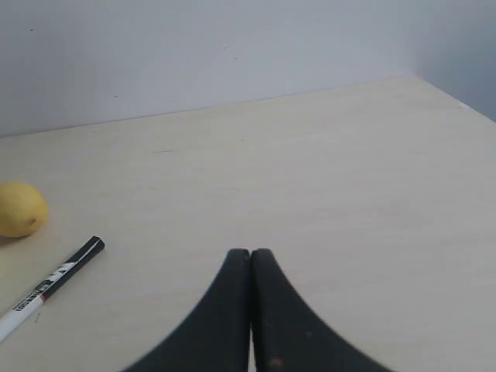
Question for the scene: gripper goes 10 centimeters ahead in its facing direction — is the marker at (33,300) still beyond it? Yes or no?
Yes

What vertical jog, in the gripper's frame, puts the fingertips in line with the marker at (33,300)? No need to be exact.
Down 14 centimeters

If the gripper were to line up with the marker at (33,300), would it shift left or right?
Left

